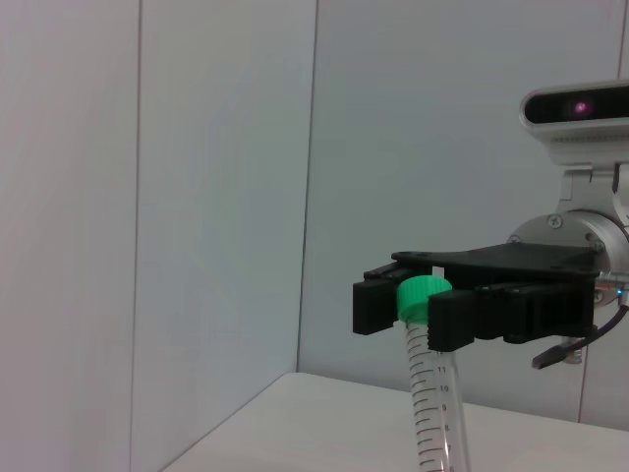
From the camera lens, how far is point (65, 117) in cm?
41.6

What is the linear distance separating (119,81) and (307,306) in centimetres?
49.8

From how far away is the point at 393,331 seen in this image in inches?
33.41

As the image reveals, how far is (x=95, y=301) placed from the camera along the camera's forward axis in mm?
468

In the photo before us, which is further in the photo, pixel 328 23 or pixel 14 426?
pixel 328 23

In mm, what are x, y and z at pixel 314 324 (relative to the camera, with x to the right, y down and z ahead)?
(10, 126, 885)

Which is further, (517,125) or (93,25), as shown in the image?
(517,125)

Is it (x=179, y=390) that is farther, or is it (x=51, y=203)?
(x=179, y=390)

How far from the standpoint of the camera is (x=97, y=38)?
0.436 m

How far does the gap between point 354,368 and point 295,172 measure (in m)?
0.299

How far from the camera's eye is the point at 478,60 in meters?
0.768

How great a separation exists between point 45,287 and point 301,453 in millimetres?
344

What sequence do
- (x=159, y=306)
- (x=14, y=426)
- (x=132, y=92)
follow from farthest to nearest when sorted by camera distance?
1. (x=159, y=306)
2. (x=132, y=92)
3. (x=14, y=426)

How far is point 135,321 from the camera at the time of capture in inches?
20.44

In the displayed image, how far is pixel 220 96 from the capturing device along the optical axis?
606 mm

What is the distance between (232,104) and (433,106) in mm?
295

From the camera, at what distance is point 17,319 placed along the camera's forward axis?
1.307 feet

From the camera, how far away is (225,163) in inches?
24.84

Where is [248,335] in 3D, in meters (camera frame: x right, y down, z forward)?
(-0.074, 0.119, 0.736)

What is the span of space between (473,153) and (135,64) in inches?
18.36

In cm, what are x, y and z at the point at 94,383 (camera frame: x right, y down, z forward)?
(-16.9, 11.6, 48.0)

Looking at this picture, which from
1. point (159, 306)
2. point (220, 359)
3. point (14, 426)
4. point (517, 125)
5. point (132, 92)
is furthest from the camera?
point (517, 125)

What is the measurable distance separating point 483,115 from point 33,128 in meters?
0.561
